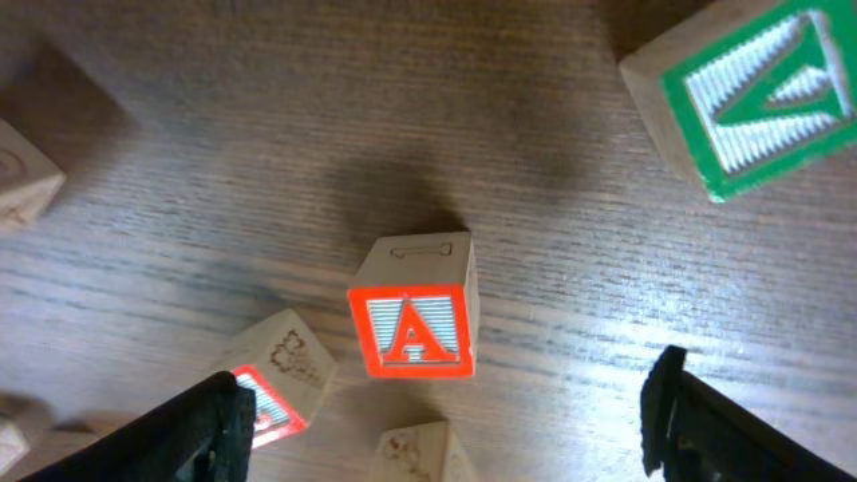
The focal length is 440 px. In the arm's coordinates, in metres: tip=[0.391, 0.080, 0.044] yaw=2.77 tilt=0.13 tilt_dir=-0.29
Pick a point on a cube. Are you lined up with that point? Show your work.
Cube: pixel (277, 359)
Spot straight below the gripper: (435, 341)
Offset right in the picture: about -0.052 m
Offset up in the picture: about -0.021 m
Picture right, in the arm's axes = (cos(yaw), sin(yaw)) = (cos(2.77), sin(2.77)) = (-0.932, 0.363)
Picture up, in the arm's axes = (-sin(yaw), cos(yaw)) = (-0.363, -0.932)
Move = offset right * picture right + offset up * picture up = -0.052 * (-0.932, 0.363) + (-0.021) * (-0.363, -0.932) = (0.056, 0.001) m
Goal = tip + move = (0.391, 0.080) + (0.056, 0.001) = (0.447, 0.081) m
Length of the move = sqrt(0.056^2 + 0.001^2) = 0.056 m
Lined up (within 0.02 m)? 0.056 >= 0.02, so no
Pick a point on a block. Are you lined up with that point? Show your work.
Block: pixel (415, 287)
Spot straight below the gripper: (435, 341)
Offset right in the picture: about -0.005 m
Offset up in the picture: about 0.016 m
Picture right, in the arm's axes = (cos(yaw), sin(yaw)) = (cos(2.77), sin(2.77)) = (-0.932, 0.363)
Picture up, in the arm's axes = (-sin(yaw), cos(yaw)) = (-0.363, -0.932)
Move = offset right * picture right + offset up * picture up = -0.005 * (-0.932, 0.363) + 0.016 * (-0.363, -0.932) = (-0.001, -0.017) m
Goal = tip + move = (0.391, 0.080) + (-0.001, -0.017) = (0.390, 0.063) m
Length of the move = sqrt((-0.001)^2 + (-0.017)^2) = 0.017 m
Lined up (within 0.02 m)? 0.017 < 0.02, so yes
